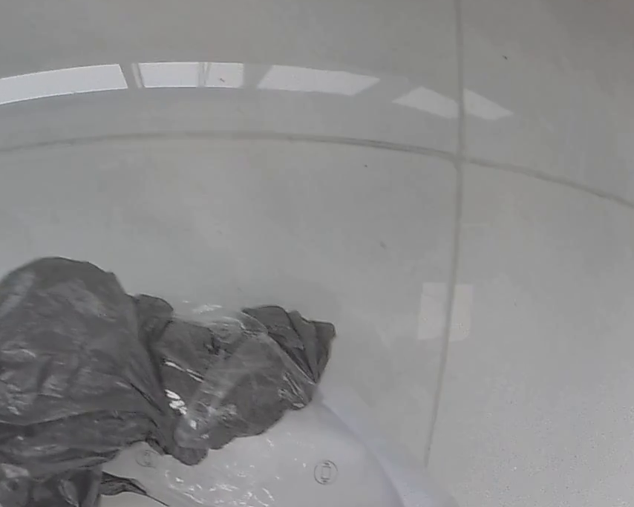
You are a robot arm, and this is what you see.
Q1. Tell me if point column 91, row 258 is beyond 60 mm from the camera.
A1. Yes.

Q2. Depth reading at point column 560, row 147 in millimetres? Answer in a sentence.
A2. The estimated depth of point column 560, row 147 from the camera is 231 mm.

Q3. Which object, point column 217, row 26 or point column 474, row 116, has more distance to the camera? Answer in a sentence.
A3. Of the two, point column 217, row 26 and point column 474, row 116, the farther is point column 474, row 116.

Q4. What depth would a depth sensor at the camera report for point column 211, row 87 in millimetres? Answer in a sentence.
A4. Along the camera's viewing axis, point column 211, row 87 is 160 mm out.

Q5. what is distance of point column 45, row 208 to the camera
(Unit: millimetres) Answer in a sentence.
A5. Relative to the camera, point column 45, row 208 sits at a depth of 141 mm.

